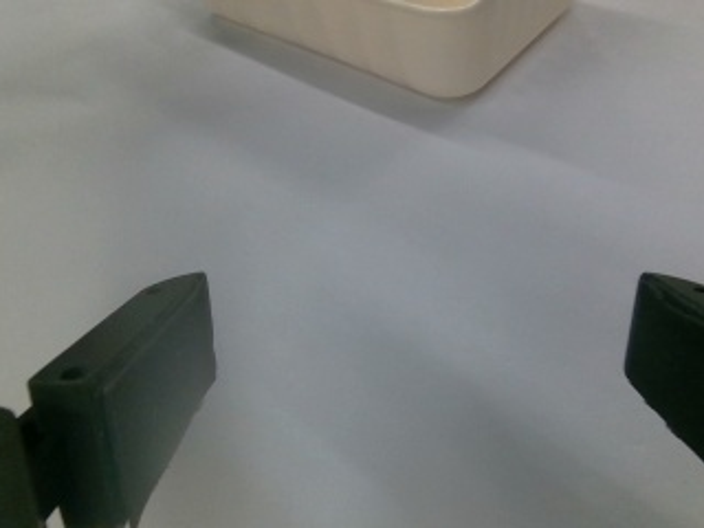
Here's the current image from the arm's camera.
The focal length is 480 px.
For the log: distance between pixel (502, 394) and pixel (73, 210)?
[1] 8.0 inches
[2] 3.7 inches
1

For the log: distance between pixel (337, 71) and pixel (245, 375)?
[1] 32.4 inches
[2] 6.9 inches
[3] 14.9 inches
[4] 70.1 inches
2

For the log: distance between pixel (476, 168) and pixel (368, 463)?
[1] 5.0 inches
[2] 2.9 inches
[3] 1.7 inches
1

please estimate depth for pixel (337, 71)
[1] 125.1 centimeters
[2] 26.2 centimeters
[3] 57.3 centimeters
2

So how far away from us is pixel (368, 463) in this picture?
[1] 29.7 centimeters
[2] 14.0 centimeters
2

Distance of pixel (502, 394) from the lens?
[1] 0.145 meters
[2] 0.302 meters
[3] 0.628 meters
1

